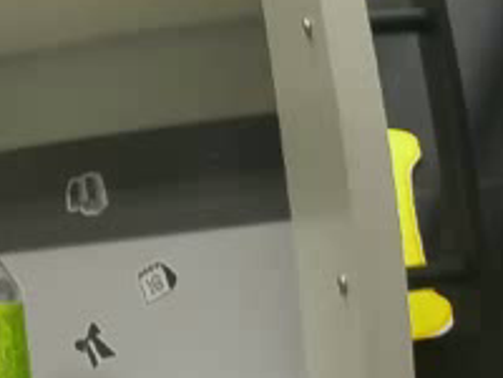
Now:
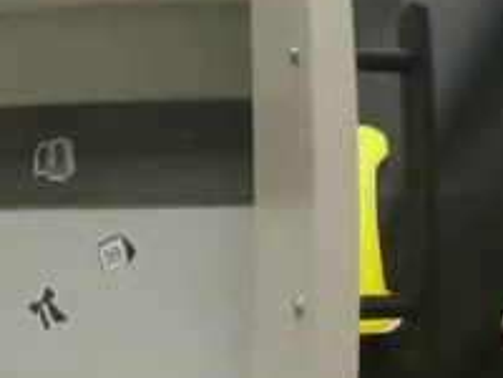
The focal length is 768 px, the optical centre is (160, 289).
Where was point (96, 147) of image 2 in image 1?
[127, 178]
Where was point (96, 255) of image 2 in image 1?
[138, 286]
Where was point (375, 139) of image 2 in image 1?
[408, 141]
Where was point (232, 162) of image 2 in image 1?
[264, 179]
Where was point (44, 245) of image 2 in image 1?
[83, 281]
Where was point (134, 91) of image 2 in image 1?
[157, 117]
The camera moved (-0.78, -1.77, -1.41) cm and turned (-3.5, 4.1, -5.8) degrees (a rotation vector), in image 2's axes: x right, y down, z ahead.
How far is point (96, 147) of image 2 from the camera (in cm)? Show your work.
In image 1: (127, 178)
Lens distortion: too large to triangulate
Depth by eye: about 80.4 cm
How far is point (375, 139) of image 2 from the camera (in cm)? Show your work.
In image 1: (408, 141)
Lens distortion: too large to triangulate
Depth by eye: about 96.1 cm
